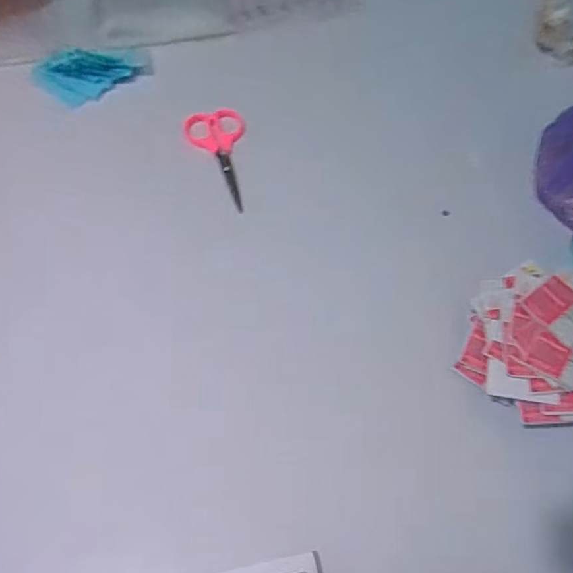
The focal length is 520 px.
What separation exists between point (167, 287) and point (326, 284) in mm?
257

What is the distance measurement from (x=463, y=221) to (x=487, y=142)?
0.361 feet

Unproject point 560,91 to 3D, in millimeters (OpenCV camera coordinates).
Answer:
(356, -237, 714)

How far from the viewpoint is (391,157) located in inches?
33.98

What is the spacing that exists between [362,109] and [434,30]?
0.14m

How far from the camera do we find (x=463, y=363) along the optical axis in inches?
17.85

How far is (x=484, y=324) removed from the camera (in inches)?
18.13

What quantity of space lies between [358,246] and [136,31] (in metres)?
0.41

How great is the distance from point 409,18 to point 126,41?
14.88 inches

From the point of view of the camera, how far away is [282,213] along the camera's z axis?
2.946ft

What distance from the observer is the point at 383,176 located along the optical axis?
870 millimetres

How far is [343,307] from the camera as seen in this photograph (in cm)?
90.1

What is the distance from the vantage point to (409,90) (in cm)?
83.1

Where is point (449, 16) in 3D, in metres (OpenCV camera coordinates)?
(0.229, -0.349, 0.793)

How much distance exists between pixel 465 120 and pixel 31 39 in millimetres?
573

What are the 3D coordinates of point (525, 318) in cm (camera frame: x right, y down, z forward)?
(21.1, 3.2, 44.6)

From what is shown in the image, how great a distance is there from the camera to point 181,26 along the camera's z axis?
76.3 centimetres

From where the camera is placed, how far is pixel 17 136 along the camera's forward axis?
68.1cm
